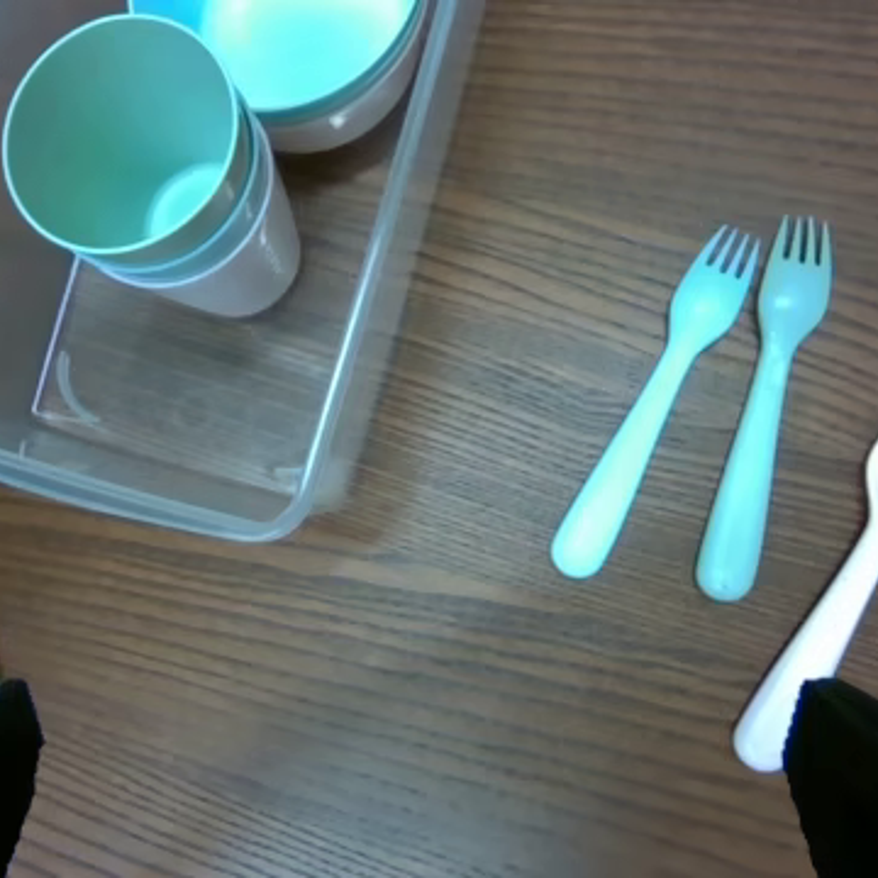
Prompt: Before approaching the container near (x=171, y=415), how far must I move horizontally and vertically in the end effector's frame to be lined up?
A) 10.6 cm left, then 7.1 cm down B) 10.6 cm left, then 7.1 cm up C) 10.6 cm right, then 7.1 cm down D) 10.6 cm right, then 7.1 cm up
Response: A)

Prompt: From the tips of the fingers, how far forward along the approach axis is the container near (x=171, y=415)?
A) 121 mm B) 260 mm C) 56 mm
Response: B)

